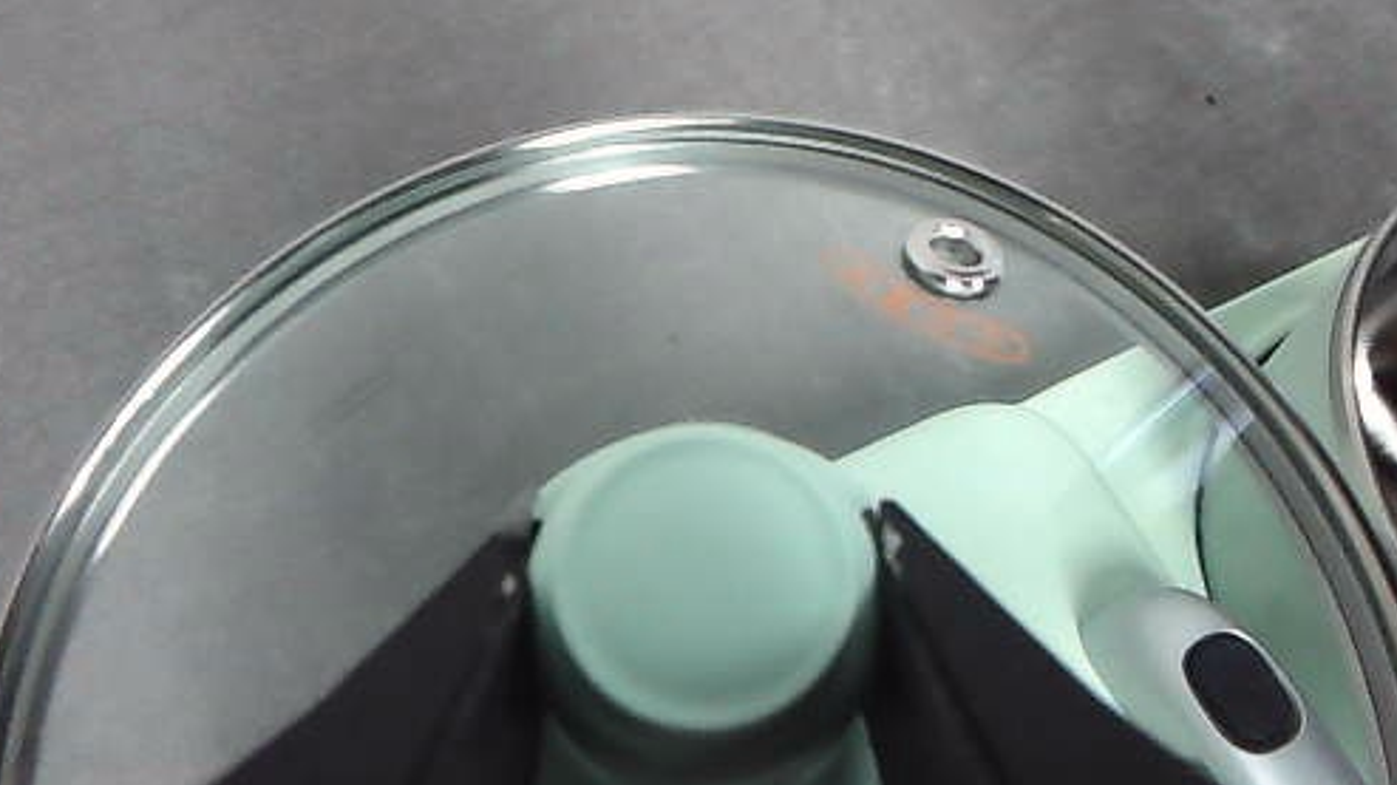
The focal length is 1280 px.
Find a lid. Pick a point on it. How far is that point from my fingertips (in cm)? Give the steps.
Where the fingertips would meet: pixel (714, 550), depth ≈ 12.3 cm
Lid: pixel (573, 318), depth ≈ 17.1 cm
Forward = object depth - fingertip depth = 17.1 - 12.3 = 4.8 cm
Right of the fingertips ≈ -1.8 cm
Down from the fingertips ≈ -1.9 cm
Straight-line distance = √(forward² + right² + down²) = √(4.8² + (-1.8)² + (-1.9)²) = 5.5 cm
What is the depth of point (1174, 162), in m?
0.468
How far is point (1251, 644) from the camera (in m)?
0.248
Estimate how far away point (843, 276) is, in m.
0.172
